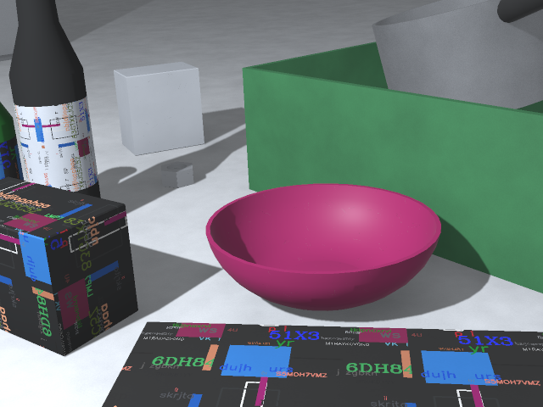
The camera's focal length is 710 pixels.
viewer distance to the bowl at column 323, row 243 - 55 centimetres
camera distance the box at column 36, row 261 minus the surface at column 293, row 334 - 10 centimetres
the surface at column 299, row 354 depth (from camera) - 30 centimetres
depth of the surface at column 272, row 132 - 65 centimetres
the box at column 36, row 261 ↔ the bowl at column 323, row 243 distance - 22 centimetres
the surface at column 211, row 335 depth estimate - 32 centimetres
